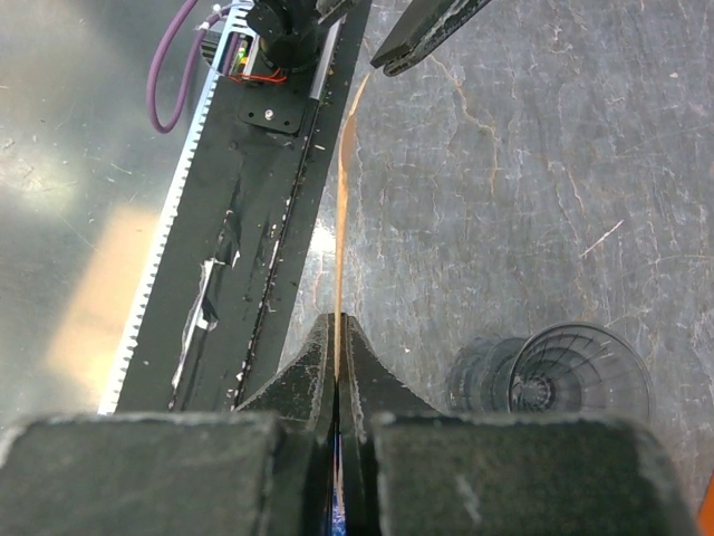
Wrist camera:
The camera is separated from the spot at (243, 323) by 0.490 meters.
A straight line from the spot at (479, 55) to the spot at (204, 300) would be 0.422 meters long.
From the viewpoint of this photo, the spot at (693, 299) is 0.532 meters away.
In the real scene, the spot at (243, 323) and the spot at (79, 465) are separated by 0.471 meters, point to point.
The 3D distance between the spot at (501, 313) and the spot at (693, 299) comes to 0.216 meters.
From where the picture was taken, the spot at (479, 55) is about 0.570 meters away.
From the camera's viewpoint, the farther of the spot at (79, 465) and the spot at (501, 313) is the spot at (501, 313).
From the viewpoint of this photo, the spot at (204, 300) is 0.488 meters away.
